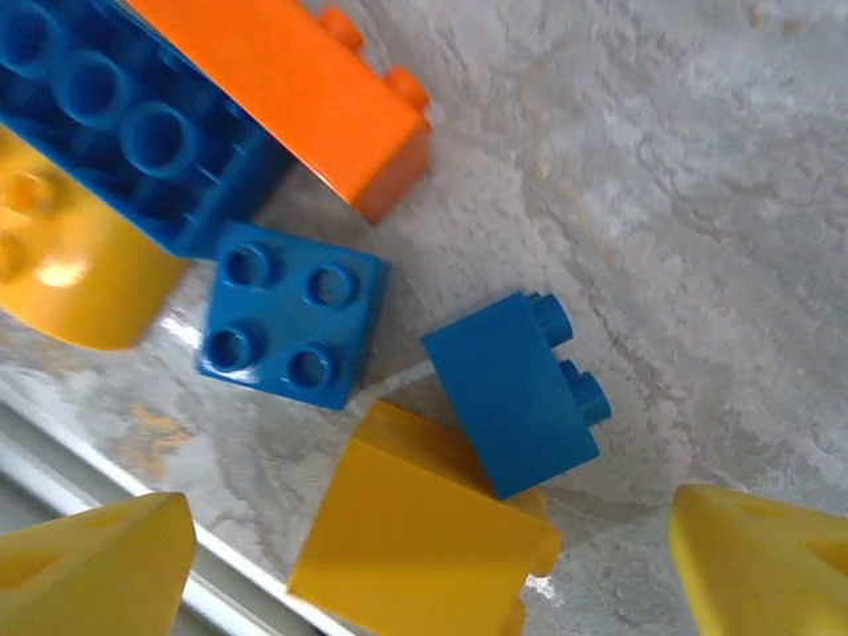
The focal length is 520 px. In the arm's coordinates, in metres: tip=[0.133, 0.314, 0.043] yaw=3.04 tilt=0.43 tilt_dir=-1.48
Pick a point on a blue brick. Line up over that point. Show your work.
Blue brick: pixel (525, 404)
Going straight down, the gripper lands at: (431, 514)
Offset right in the image ≈ 0.017 m
Offset up in the image ≈ 0.021 m
Image right, in the arm's axes = (cos(yaw), sin(yaw)) = (cos(3.04), sin(3.04)) = (-0.995, 0.101)
Image up, in the arm's axes = (-sin(yaw), cos(yaw)) = (-0.101, -0.995)
Move = offset right × image right + offset up × image up = 0.017 × (-0.995, 0.101) + 0.021 × (-0.101, -0.995) = (-0.019, -0.019) m
Target = tip + move = (0.133, 0.314) + (-0.019, -0.019) = (0.114, 0.295) m
Distance to move = √((-0.019)² + (-0.019)²) = 0.027 m
Lined up before the move (within 0.02 m)? 0.027 ≥ 0.02, so no
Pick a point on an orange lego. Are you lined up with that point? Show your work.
Orange lego: pixel (293, 69)
Going straight down, the gripper lands at: (431, 514)
Offset right in the image ≈ -0.021 m
Offset up in the image ≈ 0.077 m
Image right, in the arm's axes = (cos(yaw), sin(yaw)) = (cos(3.04), sin(3.04)) = (-0.995, 0.101)
Image up, in the arm's axes = (-sin(yaw), cos(yaw)) = (-0.101, -0.995)
Move = offset right × image right + offset up × image up = -0.021 × (-0.995, 0.101) + 0.077 × (-0.101, -0.995) = (0.013, -0.079) m
Target = tip + move = (0.133, 0.314) + (0.013, -0.079) = (0.146, 0.235) m
Distance to move = √(0.013² + (-0.079)²) = 0.080 m
Lined up (within 0.02 m)? 0.080 ≥ 0.02, so no
